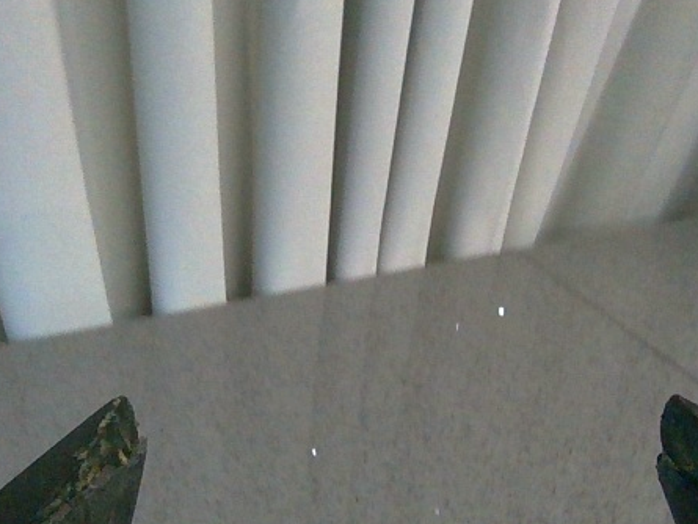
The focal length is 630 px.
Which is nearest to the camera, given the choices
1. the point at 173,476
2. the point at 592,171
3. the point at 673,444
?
the point at 673,444

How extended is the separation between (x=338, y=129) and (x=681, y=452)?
0.51 m

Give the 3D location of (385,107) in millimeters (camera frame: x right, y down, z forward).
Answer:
(32, -136, 558)

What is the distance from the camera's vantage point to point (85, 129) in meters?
0.48

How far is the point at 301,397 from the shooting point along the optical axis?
1.704ft

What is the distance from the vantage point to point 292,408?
1.663ft

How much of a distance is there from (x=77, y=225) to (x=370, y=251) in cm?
28.6

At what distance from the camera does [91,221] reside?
510 mm

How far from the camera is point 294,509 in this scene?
0.42 meters

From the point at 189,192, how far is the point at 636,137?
596mm

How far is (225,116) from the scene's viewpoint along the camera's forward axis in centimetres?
52.8

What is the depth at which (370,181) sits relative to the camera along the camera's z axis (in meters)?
0.60

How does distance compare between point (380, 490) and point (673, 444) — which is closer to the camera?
point (673, 444)

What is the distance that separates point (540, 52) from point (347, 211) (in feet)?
0.78

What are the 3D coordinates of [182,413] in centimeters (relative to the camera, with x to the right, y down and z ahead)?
(-13.1, 12.0, 48.8)

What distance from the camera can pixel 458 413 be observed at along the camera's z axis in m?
0.52

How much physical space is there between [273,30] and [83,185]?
0.638 ft

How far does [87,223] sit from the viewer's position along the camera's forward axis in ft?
1.67

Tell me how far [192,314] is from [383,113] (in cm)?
26.2

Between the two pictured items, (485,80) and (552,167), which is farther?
(552,167)

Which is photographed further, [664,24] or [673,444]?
[664,24]

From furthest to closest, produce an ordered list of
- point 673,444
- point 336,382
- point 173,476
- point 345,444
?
point 336,382 → point 345,444 → point 173,476 → point 673,444

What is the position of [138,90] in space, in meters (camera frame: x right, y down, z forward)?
(-0.163, -0.133, 0.482)
